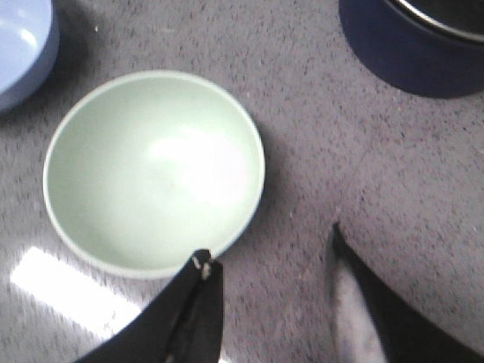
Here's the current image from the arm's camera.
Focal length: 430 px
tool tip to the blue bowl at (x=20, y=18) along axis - 26.1 cm.
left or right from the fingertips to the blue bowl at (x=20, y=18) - Left.
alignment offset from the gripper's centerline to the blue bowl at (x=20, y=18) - Left 19.0 cm, up 5.6 cm.
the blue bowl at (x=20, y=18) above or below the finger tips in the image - Above.
